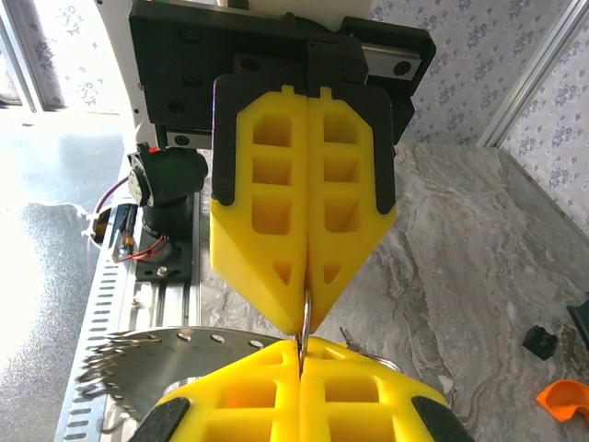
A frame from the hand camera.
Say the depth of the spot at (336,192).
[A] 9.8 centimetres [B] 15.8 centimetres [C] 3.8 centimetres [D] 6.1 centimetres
A
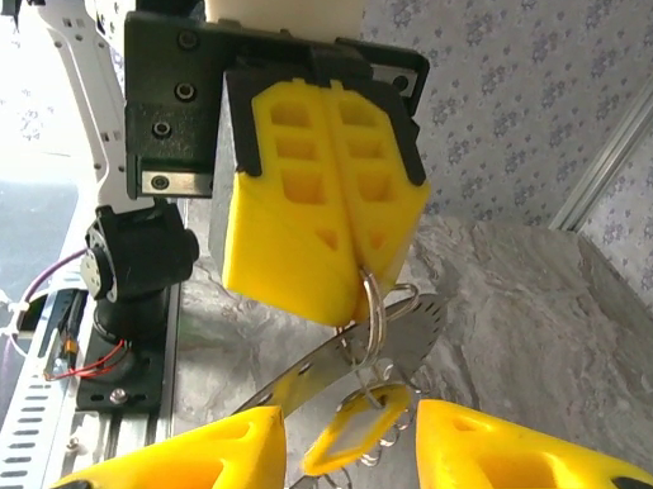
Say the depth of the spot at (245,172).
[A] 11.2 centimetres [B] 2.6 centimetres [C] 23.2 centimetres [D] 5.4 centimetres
A
